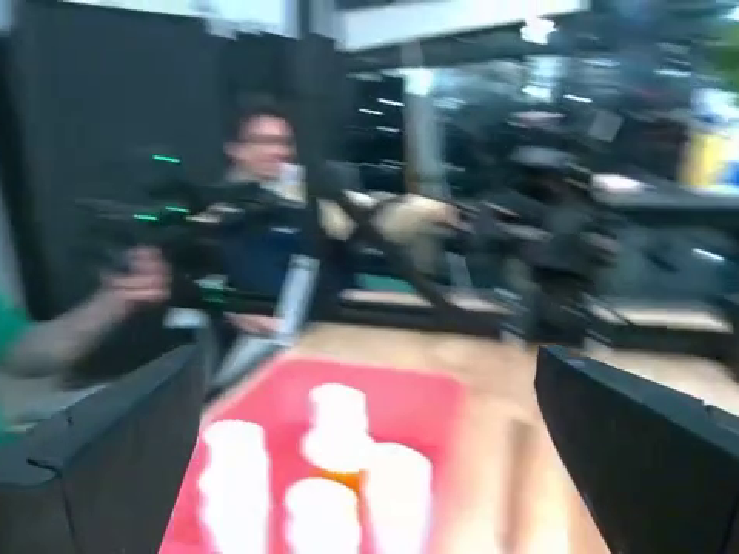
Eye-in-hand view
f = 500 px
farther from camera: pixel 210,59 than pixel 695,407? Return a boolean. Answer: true
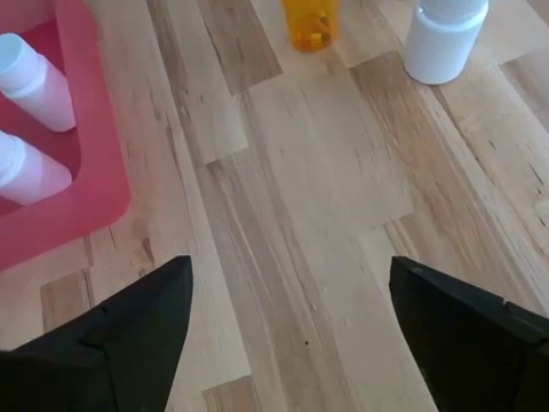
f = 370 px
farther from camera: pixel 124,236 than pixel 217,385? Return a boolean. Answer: true
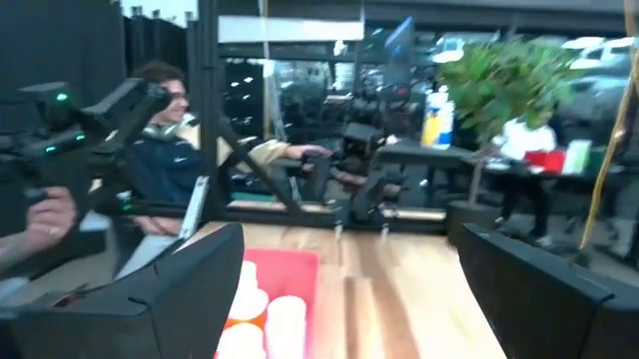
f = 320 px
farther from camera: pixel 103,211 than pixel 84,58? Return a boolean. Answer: false
